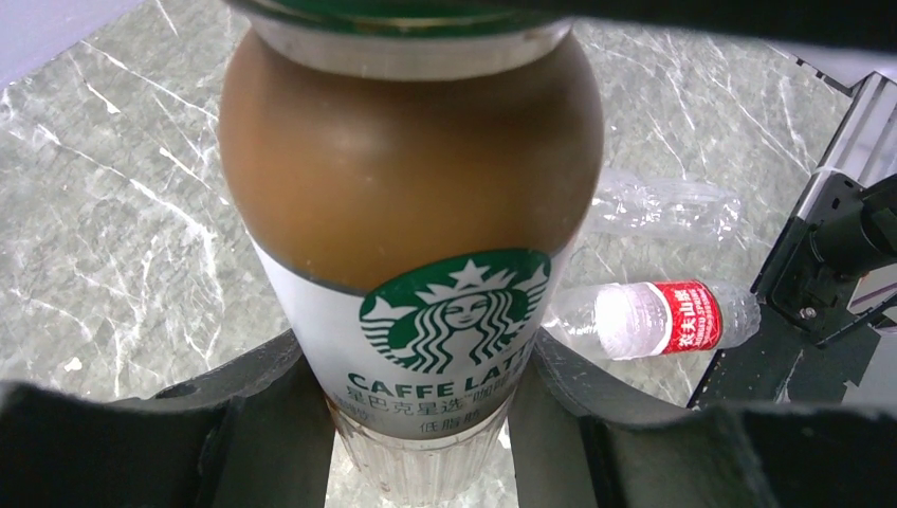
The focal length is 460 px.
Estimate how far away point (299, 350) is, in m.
0.099
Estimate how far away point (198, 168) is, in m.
0.442
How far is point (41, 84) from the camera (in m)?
0.454
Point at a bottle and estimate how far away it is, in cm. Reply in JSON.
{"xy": [413, 129], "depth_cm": 5.1}
